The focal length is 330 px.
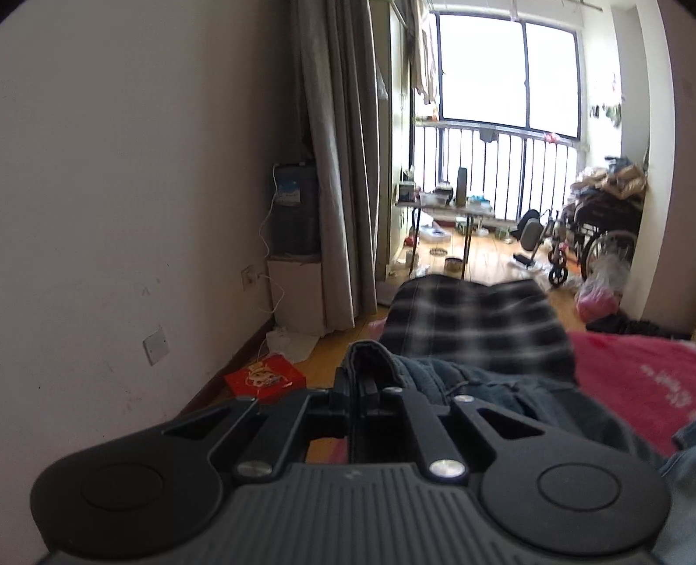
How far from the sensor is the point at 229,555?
36 mm

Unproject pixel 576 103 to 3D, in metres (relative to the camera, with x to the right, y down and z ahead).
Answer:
(2.049, -1.661, 2.105)

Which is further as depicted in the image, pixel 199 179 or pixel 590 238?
pixel 590 238

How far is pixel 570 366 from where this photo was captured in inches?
10.85

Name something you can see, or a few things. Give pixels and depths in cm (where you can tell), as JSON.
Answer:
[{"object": "folded black-and-white checked garment", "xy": [471, 322], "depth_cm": 39.4}, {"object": "red bed cover", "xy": [633, 370]}]

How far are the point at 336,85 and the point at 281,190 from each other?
47.0cm

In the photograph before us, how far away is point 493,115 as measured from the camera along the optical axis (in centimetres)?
243.2

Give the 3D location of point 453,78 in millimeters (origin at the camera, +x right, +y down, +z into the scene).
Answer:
(929, -1831, 2401)

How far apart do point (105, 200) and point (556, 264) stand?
2297mm

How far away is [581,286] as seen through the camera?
1.614m

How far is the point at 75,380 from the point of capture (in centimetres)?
55.0

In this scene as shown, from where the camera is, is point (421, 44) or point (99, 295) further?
point (421, 44)

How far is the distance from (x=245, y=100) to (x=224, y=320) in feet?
2.596

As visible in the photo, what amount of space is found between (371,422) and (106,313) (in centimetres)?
81.5

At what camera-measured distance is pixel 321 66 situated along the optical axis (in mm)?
1040

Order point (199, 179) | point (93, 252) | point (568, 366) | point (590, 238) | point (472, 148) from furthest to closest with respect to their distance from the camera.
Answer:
1. point (472, 148)
2. point (590, 238)
3. point (199, 179)
4. point (93, 252)
5. point (568, 366)

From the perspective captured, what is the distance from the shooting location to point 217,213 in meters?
1.006

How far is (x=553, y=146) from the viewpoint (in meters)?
2.302
